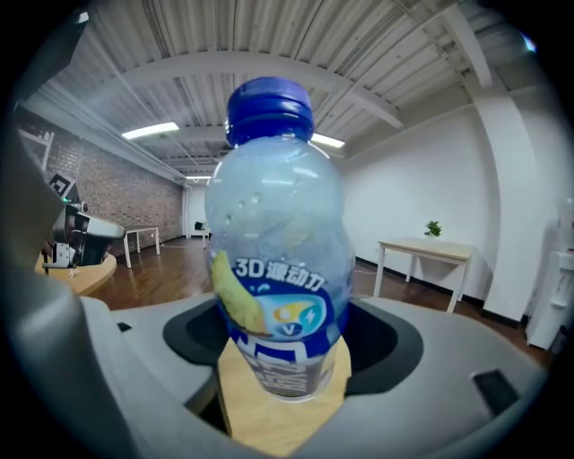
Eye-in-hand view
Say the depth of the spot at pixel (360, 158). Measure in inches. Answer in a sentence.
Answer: From the lens, the spot at pixel (360, 158) is about 95.7 in away.
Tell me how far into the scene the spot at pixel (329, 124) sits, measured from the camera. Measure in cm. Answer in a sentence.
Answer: The camera sees the spot at pixel (329, 124) at a depth of 207.5 cm.
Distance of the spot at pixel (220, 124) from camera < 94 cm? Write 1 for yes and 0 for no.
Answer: 0
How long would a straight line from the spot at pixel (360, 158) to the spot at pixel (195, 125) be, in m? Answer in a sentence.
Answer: The actual distance between the spot at pixel (360, 158) and the spot at pixel (195, 125) is close to 3.370 m.
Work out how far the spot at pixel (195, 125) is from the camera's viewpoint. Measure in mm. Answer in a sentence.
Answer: The distance between the lens and the spot at pixel (195, 125) is 1903 mm.
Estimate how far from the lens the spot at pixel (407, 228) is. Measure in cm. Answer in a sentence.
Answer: The spot at pixel (407, 228) has a depth from the camera of 166.8 cm.
